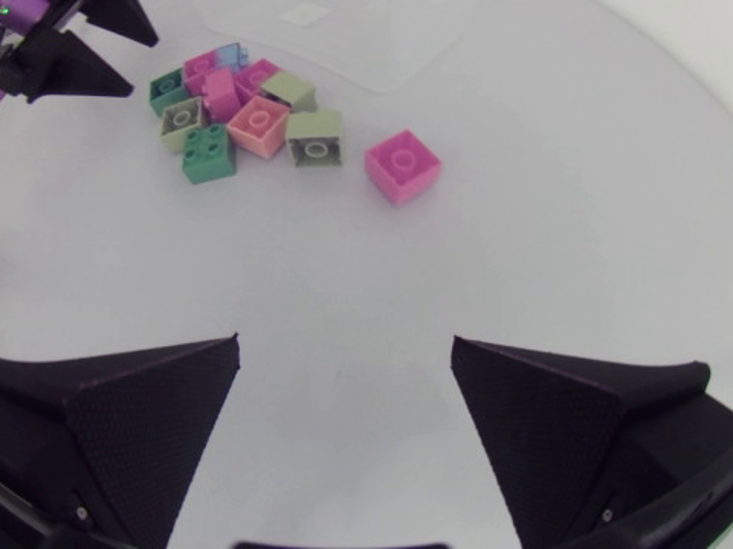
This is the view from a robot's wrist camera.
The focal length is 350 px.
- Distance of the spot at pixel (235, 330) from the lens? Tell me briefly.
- The depth is 17.7cm.
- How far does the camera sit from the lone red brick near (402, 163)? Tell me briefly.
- I'd estimate 19.1cm.
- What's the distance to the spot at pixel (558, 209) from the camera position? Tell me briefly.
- Roughly 19.9cm from the viewpoint.
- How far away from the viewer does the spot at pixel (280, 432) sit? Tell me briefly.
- Its depth is about 16.1cm.
